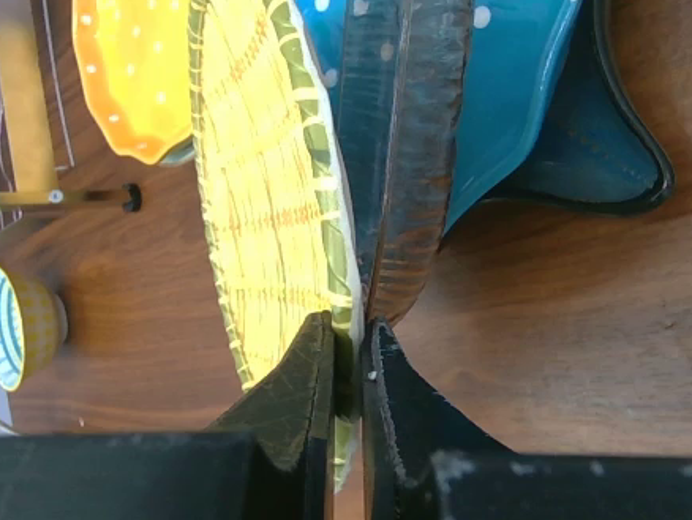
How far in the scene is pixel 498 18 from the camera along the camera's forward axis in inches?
8.03

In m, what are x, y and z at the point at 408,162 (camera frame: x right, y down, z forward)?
(0.014, -0.021, 0.136)

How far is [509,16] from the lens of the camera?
0.652ft

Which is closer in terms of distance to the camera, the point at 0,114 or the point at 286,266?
the point at 286,266

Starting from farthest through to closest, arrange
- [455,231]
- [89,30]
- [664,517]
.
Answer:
1. [89,30]
2. [455,231]
3. [664,517]

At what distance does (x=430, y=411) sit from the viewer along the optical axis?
0.089 meters

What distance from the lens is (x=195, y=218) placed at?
0.440 metres

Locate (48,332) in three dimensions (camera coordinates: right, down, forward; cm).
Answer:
(-28.2, 6.9, 58.9)

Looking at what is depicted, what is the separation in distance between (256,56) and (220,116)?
5.4cm

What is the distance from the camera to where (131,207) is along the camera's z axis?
1.620ft

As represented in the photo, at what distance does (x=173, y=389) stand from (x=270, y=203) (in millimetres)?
346

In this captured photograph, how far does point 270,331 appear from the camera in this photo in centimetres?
20.5

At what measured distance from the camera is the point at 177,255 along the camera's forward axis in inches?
18.23

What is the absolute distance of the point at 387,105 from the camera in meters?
0.136

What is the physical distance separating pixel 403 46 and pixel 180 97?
0.286 m

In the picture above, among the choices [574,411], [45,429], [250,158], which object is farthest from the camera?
[45,429]

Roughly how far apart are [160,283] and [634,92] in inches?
14.58

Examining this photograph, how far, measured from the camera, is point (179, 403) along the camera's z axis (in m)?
0.490

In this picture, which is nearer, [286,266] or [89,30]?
[286,266]

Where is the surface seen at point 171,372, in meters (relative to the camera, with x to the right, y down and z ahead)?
(-0.137, 0.088, 0.492)

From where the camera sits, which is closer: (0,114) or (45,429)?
(0,114)

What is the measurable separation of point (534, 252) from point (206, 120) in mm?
146

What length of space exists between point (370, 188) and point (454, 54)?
0.111 feet
